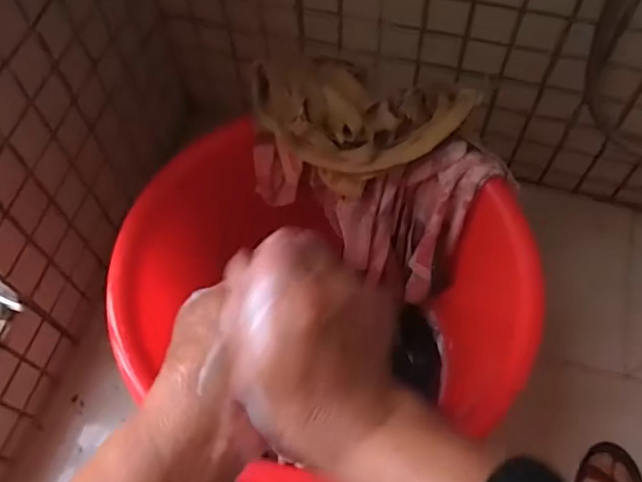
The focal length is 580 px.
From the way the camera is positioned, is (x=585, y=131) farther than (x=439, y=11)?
Yes

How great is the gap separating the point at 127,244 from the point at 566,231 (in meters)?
0.591

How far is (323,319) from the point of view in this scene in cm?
25.9

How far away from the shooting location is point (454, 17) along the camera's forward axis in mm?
654

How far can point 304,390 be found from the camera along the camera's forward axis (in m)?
0.255

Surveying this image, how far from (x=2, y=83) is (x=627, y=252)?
0.770 m

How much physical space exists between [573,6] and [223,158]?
1.275 feet

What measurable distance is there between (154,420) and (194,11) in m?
0.617

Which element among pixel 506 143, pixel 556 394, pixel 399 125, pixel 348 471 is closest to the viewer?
pixel 348 471

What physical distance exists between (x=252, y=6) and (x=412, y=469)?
62.3 centimetres

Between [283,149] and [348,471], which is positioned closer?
[348,471]

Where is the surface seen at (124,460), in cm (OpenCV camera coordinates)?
(-8.4, 9.4, 25.0)

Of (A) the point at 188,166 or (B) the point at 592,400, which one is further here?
(B) the point at 592,400

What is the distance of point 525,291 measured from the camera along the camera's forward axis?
0.441 m

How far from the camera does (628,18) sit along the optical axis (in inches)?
22.84

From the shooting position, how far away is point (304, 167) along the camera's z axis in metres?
0.563

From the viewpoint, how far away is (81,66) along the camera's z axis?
63.1cm

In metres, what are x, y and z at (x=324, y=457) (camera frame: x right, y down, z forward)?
(0.002, 0.096, 0.258)

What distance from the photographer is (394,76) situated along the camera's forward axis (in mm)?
744

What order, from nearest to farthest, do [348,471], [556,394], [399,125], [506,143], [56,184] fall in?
[348,471] < [399,125] < [56,184] < [556,394] < [506,143]

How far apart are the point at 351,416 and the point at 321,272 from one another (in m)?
0.066

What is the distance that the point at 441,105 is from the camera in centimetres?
50.5

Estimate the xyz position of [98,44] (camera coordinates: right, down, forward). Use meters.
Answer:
(-0.248, -0.218, 0.648)
